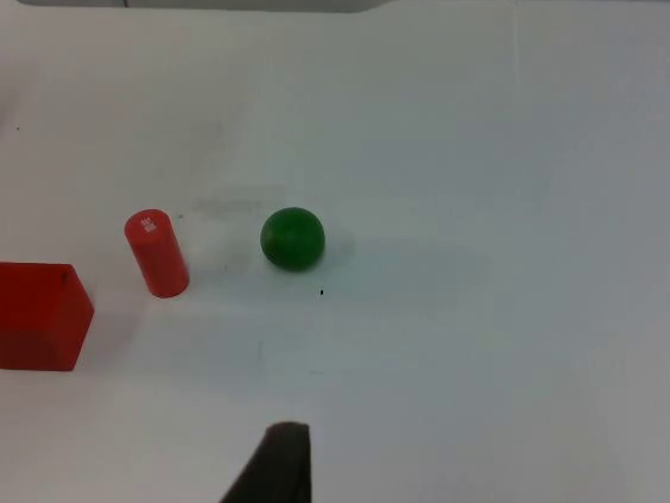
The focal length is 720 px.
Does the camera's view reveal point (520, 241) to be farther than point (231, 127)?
No

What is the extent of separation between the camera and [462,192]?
55.3 cm

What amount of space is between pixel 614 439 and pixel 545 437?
3.8cm

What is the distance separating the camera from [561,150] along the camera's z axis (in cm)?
57.9

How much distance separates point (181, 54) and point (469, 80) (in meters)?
0.27

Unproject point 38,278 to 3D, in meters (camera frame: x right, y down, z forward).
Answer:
(-0.179, 0.017, 0.443)

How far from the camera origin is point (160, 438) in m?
0.43

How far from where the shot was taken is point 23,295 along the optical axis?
43.4 cm

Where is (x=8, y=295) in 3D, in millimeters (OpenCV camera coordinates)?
(-194, 26, 435)

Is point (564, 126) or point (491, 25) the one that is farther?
point (491, 25)

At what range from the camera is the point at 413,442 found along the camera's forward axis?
415 mm

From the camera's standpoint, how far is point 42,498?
40.4 centimetres

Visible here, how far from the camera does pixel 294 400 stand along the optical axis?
1.438 feet

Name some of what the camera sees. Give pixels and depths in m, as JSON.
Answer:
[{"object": "green ball", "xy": [292, 238], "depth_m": 0.482}, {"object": "upright red cylinder", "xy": [158, 253], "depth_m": 0.462}, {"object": "red cube", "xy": [32, 314], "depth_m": 0.425}]

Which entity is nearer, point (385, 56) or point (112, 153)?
point (112, 153)

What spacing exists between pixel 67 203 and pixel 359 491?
323 mm

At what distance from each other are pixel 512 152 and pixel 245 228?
0.726 feet

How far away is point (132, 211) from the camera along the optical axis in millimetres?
555
